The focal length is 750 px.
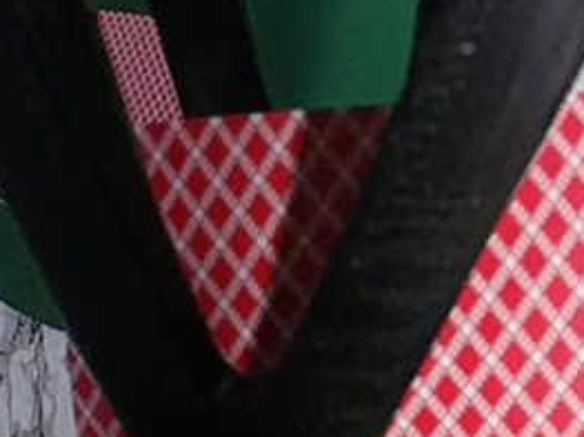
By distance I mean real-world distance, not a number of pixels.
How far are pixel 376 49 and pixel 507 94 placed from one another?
189 millimetres

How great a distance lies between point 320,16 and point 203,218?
178mm

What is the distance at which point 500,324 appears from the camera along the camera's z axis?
59mm

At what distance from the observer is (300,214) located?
0.065 m

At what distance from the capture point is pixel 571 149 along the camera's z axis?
0.192ft

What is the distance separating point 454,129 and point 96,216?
27mm

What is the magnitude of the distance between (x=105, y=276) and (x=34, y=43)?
0.018 metres

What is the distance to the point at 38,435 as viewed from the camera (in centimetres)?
27.8

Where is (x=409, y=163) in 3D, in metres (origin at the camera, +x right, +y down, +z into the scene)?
(0.007, -0.004, 0.047)

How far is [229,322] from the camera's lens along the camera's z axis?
0.220ft

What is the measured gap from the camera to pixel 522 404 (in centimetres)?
5.9

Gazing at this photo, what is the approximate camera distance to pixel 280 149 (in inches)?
2.58

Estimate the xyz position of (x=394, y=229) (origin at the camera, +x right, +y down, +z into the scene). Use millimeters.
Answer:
(7, 1, 50)

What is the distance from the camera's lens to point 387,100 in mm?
226

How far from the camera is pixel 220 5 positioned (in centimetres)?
10.6

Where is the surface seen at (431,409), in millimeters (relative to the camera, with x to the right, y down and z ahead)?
(11, 16, 61)
